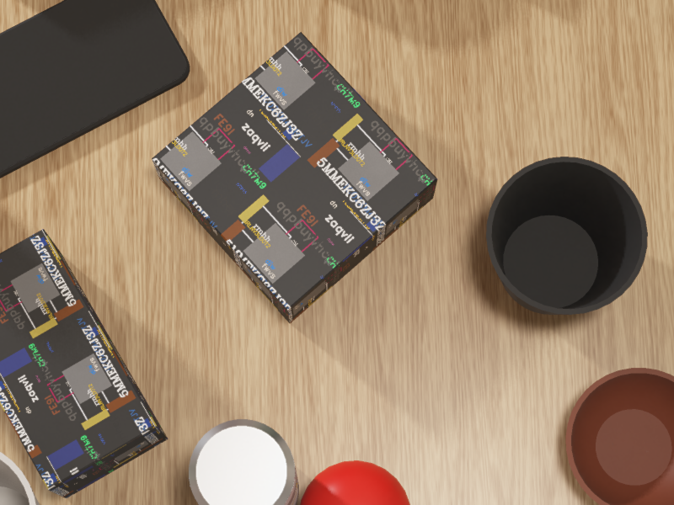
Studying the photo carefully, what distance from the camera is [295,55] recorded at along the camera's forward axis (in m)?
1.057

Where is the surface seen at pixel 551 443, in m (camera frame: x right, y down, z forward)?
(0.122, 0.109, 1.064)

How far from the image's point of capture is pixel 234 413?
1.067 meters

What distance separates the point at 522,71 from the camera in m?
1.107

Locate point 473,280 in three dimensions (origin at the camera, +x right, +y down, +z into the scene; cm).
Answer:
(7.9, 1.6, 108.3)

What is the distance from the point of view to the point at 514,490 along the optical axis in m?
1.059

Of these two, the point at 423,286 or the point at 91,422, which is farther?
the point at 423,286

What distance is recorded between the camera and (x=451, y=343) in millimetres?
1075

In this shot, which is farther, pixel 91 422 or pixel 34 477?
pixel 34 477

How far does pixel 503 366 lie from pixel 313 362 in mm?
109

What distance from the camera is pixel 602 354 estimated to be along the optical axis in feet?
3.525

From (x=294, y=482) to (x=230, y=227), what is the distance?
0.167 m

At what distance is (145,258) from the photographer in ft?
3.558

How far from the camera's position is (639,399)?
3.484ft

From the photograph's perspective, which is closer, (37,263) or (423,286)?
(37,263)

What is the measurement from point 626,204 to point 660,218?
3.04 inches

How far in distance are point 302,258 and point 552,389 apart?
0.542 feet
